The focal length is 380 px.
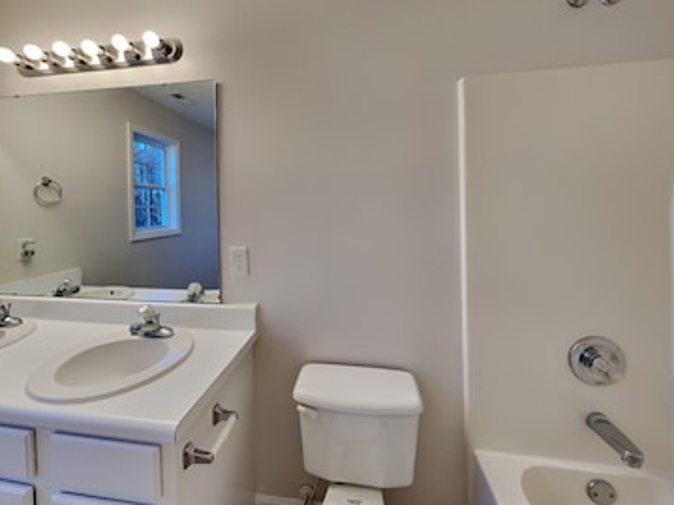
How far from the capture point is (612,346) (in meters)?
1.31

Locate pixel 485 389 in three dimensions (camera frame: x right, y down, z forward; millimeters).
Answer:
(499, 465, 1369)

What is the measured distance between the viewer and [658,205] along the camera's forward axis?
1.27 metres

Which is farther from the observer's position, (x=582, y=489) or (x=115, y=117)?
(x=115, y=117)

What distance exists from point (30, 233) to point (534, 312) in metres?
2.09

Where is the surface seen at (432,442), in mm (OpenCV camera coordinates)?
(348, 708, 1499)

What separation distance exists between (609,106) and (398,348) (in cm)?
108

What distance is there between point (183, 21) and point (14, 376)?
1.40 meters

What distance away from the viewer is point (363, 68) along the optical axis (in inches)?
55.0

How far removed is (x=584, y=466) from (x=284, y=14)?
191 cm

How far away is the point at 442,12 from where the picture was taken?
53.2 inches

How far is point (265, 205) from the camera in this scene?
1.49m

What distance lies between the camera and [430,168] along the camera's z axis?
4.61 ft

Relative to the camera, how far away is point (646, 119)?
1242 millimetres

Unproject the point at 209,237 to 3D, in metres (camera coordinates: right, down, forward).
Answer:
(-0.53, -0.07, 1.52)

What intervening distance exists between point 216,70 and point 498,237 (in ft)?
4.08

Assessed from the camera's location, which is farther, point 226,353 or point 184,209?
point 184,209

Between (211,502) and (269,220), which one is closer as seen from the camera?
(211,502)

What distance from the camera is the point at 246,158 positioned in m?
1.48

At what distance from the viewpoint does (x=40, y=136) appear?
159 centimetres

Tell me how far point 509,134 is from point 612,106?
32 cm
